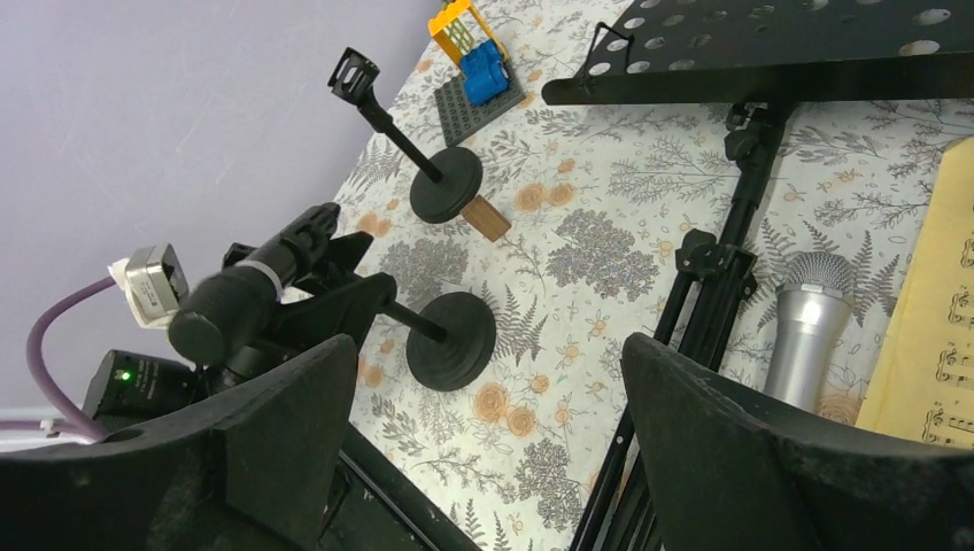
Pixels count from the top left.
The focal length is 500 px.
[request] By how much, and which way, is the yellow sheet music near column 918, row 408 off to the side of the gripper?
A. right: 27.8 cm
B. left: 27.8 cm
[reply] A
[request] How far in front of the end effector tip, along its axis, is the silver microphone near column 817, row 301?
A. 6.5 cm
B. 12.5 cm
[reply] B
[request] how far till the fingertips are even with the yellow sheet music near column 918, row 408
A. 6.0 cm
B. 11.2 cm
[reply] A
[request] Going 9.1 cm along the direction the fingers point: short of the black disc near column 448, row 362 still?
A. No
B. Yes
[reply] B
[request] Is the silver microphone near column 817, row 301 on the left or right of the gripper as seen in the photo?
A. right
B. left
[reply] A
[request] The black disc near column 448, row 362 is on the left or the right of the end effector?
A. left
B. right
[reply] A
